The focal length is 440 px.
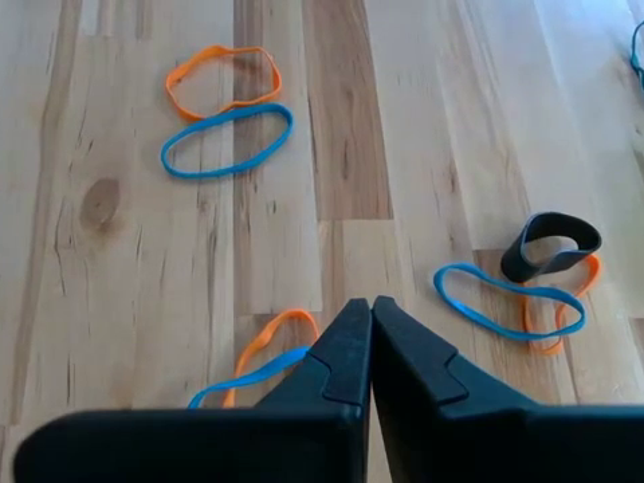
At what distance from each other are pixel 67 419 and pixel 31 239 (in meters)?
0.211

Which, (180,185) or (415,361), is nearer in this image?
(415,361)

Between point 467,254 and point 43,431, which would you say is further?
point 467,254

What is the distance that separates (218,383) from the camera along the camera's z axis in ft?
0.656

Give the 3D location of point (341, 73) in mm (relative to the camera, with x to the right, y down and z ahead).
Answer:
(12, -105, 271)

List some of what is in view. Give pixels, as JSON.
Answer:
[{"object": "black band", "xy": [550, 244]}]

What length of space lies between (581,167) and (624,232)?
4.9cm

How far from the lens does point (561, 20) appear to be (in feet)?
1.052

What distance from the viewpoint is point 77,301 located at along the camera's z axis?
0.202 meters

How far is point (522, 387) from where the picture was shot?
0.728 ft

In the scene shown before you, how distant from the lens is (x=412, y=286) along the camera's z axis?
9.09 inches

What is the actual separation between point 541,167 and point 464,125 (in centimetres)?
5.5

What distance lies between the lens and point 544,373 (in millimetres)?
226

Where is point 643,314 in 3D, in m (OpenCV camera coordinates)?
(0.188, 0.043, 0.247)

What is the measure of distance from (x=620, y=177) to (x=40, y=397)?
347 millimetres

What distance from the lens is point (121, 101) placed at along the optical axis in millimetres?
240

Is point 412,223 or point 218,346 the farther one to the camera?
point 412,223

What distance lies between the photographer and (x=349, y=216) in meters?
0.239
